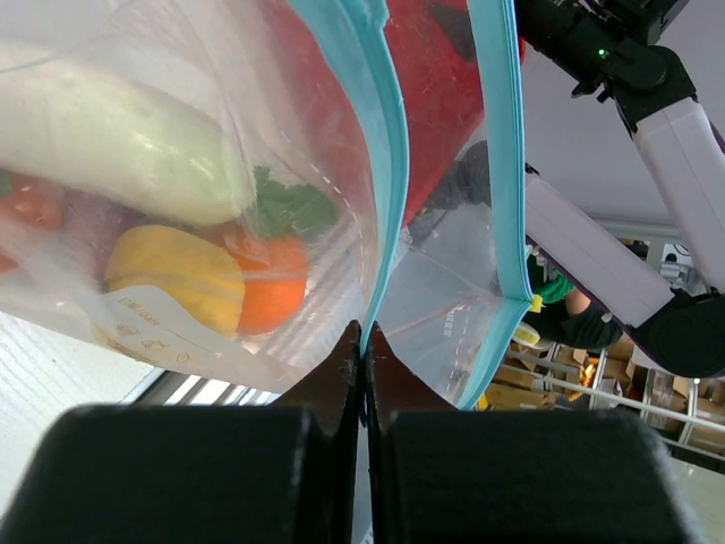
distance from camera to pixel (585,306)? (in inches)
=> That's 60.4 inches.
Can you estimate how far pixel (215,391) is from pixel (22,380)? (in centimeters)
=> 14.6 centimeters or so.
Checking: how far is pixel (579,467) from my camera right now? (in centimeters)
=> It's about 3.1 centimeters away.
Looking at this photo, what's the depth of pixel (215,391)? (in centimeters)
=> The depth is 37.0 centimeters.
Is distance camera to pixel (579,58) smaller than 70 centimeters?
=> Yes.
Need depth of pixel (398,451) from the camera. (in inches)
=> It's 1.4 inches away.
